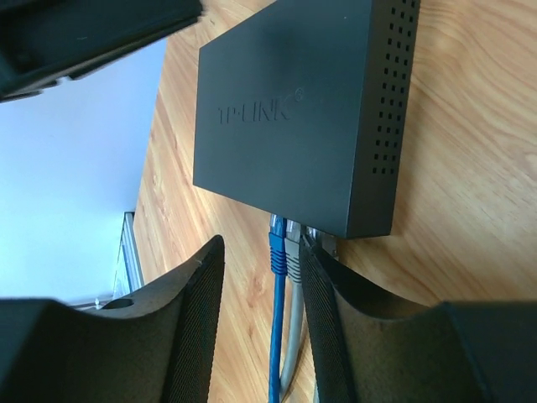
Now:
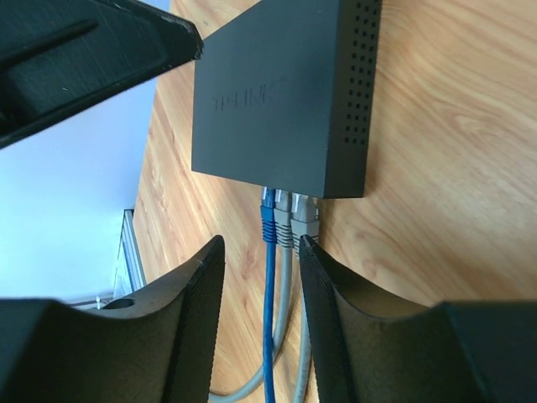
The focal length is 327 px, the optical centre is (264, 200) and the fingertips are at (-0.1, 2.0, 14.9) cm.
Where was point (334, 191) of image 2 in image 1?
[358, 231]
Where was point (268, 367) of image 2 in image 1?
out of view
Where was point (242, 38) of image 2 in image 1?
[253, 43]
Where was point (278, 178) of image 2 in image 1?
[290, 207]
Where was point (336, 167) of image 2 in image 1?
[361, 202]
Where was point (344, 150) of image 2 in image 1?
[371, 182]
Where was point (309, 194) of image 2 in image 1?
[328, 232]
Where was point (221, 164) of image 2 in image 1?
[226, 183]
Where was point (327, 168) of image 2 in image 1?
[351, 204]
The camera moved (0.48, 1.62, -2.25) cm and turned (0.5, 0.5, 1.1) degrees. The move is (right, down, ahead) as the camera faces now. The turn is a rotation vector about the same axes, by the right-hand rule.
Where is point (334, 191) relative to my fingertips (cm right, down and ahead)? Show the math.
Same point in image 1: (358, 231)
Lens distortion: small
Corrected for the turn = (358, 231) rotated by (-0.5, -0.5, -1.1) degrees = (356, 232)
Disparity in y = 232 - 191 = 41 px
Pixels from centre = 232 - 200 = 32 px
Depth = (focal length × move down - pixels from centre × move ahead) / disparity = (327 × 1.62 - 32 × (-2.25)) / 41 = (529.74 - (-72)) / 41 = 601.74 / 41 = 14.7 cm
Right of the camera = (x - centre x) × depth / focal length = (334 - 264) × 14.7 / 327 = 3.1 cm
Down from the camera = (y - centre y) × depth / focal length = (191 - 200) × 14.7 / 327 = -0.4 cm
From the fingertips = (right, down, depth) - fingertips = (3.1, -0.4, 14.7) - (-0.1, 2.0, 14.9) = (3.2, -2.4, -0.2) cm
Is that point where the fingertips would close? no
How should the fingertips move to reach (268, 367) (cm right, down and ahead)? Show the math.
Same point in image 1: out of view, so can't triangulate
Depth ≈ 20.0 cm
Right of the camera ≈ 0.3 cm
Down from the camera ≈ 10.4 cm
From the fingertips = (right, down, depth) - fingertips = (0.3, 10.4, 20.0) - (-0.1, 2.0, 14.9) = (0.4, 8.4, 5.1) cm
Is that point where the fingertips would close? no
